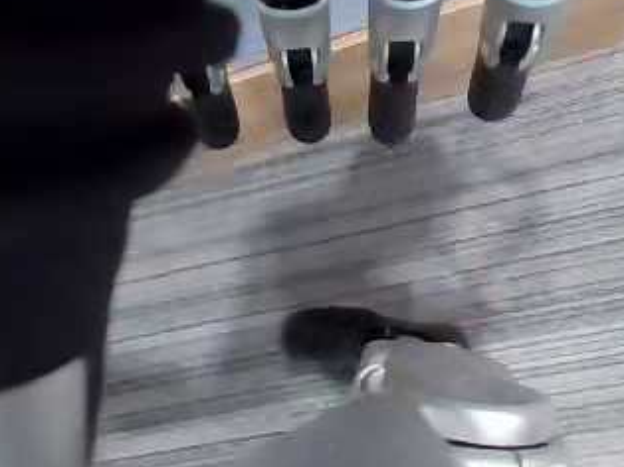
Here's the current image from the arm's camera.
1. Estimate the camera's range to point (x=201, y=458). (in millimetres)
658 millimeters.
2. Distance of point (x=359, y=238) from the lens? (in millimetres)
632 millimeters.
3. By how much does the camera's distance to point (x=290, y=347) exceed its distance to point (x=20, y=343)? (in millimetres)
571 millimeters.
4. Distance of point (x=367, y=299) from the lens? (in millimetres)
628 millimeters.
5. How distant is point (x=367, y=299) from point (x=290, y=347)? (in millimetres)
94 millimeters.
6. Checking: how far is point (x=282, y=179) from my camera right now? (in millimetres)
649 millimeters.
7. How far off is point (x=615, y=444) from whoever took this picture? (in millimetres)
579 millimeters.
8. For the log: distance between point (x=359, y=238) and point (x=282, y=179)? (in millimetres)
101 millimeters.
